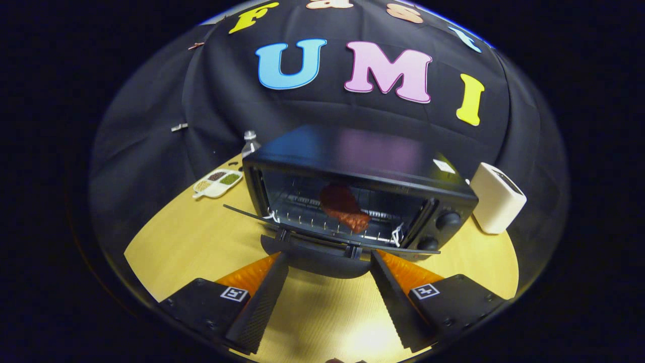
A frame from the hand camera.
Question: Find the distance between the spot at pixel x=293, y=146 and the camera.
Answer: 232 millimetres

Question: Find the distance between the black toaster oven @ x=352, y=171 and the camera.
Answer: 177 millimetres

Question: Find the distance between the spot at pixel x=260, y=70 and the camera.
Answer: 508 millimetres

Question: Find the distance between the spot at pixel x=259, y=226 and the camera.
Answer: 322 millimetres

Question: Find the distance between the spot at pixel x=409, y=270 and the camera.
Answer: 96 millimetres

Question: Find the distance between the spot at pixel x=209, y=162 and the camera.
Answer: 771 millimetres

